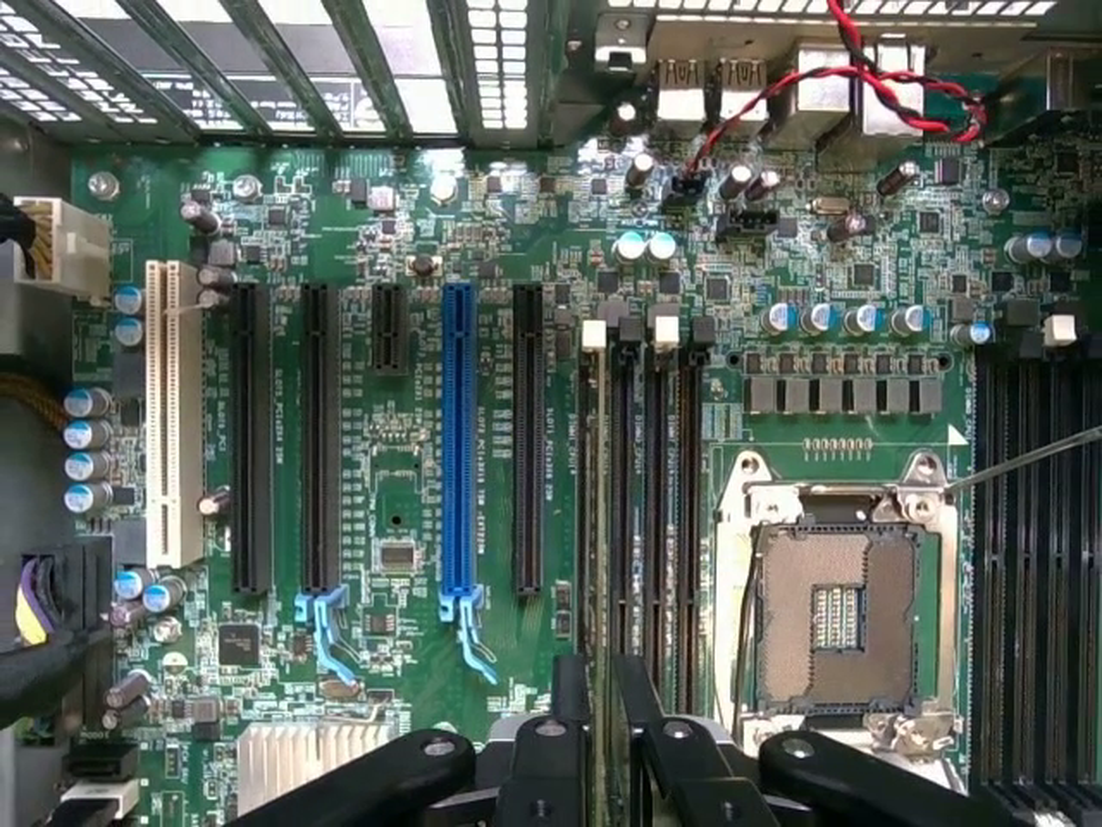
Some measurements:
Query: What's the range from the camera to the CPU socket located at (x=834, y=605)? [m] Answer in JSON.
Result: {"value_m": 0.209}
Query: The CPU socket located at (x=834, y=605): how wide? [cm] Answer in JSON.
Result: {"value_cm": 4.8}
